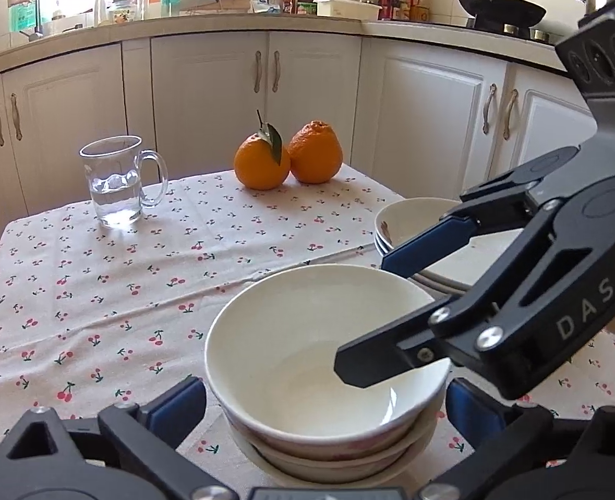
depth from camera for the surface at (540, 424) 0.076 metres
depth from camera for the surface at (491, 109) 0.916 metres
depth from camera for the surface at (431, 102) 1.104 metres
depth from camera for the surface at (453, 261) 0.388 metres
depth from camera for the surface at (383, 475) 0.142 metres
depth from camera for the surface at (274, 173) 0.520 metres
